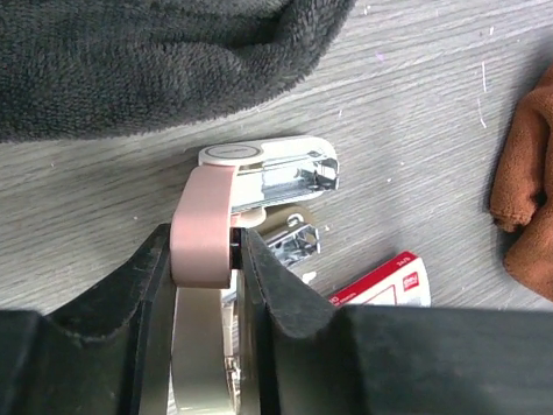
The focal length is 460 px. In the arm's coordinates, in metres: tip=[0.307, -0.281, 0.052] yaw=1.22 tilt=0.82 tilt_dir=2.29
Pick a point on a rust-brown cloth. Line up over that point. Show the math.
Rust-brown cloth: at (537, 192)
Spot straight below the gripper: (160, 210)
Error right in the image ≈ 0.230 m
Error up in the image ≈ -0.008 m (as if seen from straight overhead; perspective puts the point's pixel above the landing spot)
Image right, in the arm's axes = (cos(yaw), sin(yaw)) = (cos(1.22), sin(1.22)) = (0.344, 0.939)
Image up, in the arm's axes = (-sin(yaw), cos(yaw)) = (-0.939, 0.344)
Move = error right · image right + error up · image up = 0.230 · (0.344, 0.939) + (-0.008) · (-0.939, 0.344) = (0.087, 0.213) m
New position = tip + move = (0.307, -0.281) + (0.087, 0.213) = (0.394, -0.068) m
Distance to move = √(0.087² + 0.213²) = 0.230 m
Already lined up (within 0.02 m)? 0.230 ≥ 0.02, so no
